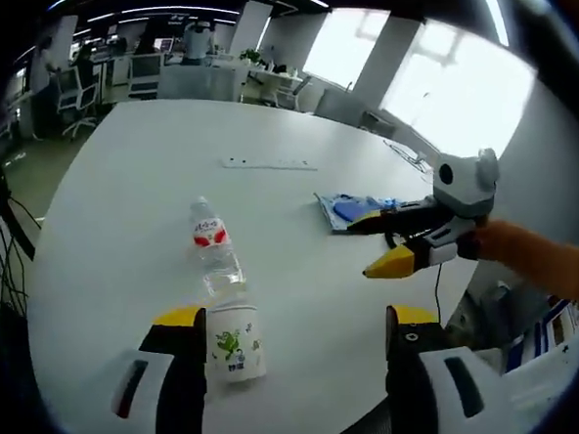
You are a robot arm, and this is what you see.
range the red label near <209, 235> to the surface at <372, 119>: 95.6 inches
the surface at <274, 62> observed depth: 180.1 inches
Distance (the blue-and-white packet near <349, 210>, the white table near <154, 172>): 18.7 inches
the surface at <360, 175> distance from viewpoint: 28.1 inches
farther from lens, the white power strip near <269, 164> or the red label near <209, 235>: the white power strip
depth diff the blue-and-white packet near <349, 210> - the white table near <154, 172>: 4.6 inches
